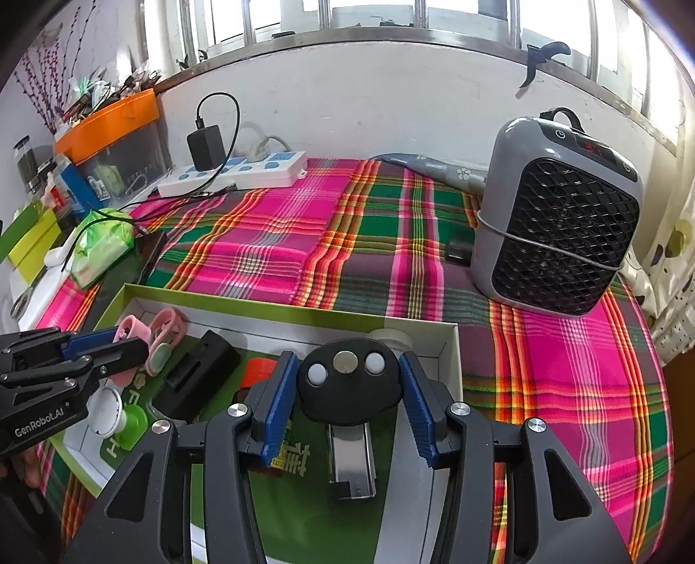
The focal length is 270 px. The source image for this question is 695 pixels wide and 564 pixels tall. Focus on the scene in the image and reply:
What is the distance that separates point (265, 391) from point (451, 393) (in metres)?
0.084

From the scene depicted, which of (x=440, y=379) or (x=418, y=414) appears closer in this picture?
(x=418, y=414)

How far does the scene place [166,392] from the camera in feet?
0.387

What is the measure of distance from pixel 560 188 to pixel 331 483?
7.43 inches

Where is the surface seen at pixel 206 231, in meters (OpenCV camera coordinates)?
(-0.151, -0.065, 0.259)

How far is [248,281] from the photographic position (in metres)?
0.206

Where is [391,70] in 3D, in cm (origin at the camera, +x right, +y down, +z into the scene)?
(6.4, -31.2, 27.8)

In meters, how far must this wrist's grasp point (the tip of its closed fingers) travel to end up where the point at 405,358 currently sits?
0.031

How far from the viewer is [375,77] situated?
29.1 centimetres

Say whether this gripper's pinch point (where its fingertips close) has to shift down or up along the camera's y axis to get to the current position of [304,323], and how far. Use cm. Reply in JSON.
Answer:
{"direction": "up", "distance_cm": 1.9}

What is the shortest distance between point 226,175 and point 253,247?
18.3 cm

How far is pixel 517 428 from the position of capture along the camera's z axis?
0.067 metres

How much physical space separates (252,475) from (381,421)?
0.075 meters

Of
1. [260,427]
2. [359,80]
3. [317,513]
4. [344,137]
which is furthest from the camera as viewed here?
[344,137]

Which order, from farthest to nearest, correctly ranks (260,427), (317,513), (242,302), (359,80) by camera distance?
(359,80), (242,302), (317,513), (260,427)

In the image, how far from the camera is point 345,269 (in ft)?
0.653

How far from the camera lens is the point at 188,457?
2.38 inches

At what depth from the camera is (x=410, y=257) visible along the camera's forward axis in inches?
8.28

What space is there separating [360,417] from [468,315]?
10.8 centimetres

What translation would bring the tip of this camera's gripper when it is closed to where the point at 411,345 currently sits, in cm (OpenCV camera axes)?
(3.3, -0.8, 0.5)

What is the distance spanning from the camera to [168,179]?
1.152ft

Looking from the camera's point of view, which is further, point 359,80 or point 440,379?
point 359,80

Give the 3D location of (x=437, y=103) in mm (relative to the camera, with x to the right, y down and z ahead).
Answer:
(130, -267, 294)

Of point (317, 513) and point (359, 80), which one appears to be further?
point (359, 80)

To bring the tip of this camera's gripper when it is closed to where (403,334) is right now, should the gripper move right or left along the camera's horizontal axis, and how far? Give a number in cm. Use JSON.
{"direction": "right", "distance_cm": 2.8}

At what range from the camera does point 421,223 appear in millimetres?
250

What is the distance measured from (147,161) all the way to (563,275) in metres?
0.691
